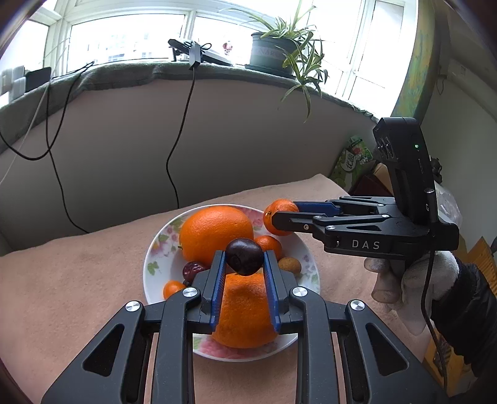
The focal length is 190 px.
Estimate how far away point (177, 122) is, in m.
0.308
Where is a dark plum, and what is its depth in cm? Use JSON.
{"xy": [244, 256], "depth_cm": 11.3}
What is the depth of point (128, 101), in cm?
23.1
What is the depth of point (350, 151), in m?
0.690
